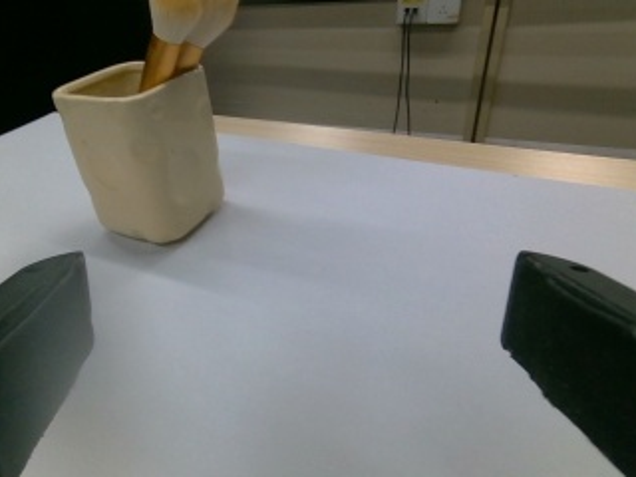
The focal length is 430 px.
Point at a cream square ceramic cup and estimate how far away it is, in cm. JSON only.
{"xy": [142, 140], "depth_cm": 25.9}
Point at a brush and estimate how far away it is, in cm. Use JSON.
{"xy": [179, 24], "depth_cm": 24.5}
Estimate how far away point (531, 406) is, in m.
0.18
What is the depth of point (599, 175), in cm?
35.8
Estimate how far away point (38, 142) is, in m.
0.53
